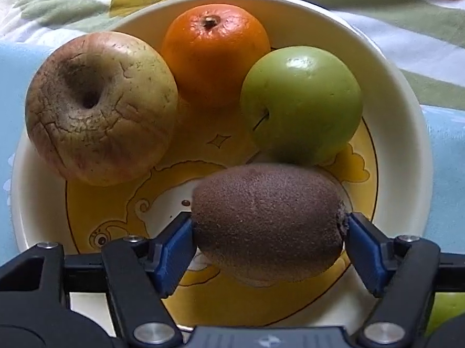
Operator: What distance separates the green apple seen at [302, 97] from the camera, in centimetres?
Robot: 16.2cm or so.
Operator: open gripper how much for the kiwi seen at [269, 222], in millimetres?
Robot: Somewhere near 52mm.
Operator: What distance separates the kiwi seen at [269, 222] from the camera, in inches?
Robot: Its depth is about 4.8in.
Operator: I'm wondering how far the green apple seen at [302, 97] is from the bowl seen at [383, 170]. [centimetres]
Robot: 5.7cm
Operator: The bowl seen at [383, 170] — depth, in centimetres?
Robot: The depth is 18.2cm.
